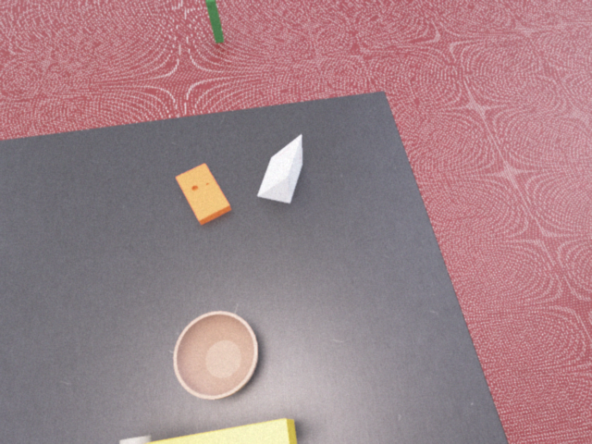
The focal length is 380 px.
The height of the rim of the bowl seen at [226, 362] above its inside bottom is 4.5cm.
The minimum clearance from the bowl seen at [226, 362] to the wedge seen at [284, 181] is 19.3cm.
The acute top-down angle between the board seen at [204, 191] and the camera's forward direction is 27°.
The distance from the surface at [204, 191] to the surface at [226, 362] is 25.1cm.
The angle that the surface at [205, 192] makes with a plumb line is 90°.
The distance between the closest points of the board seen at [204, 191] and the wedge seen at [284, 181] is 4.6cm.
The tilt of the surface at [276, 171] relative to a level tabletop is 54°.
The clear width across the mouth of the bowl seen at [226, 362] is 9.0cm.
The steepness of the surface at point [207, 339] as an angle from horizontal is 43°.
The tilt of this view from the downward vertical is 28°.
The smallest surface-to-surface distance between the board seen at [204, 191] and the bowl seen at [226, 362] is 15.2cm.
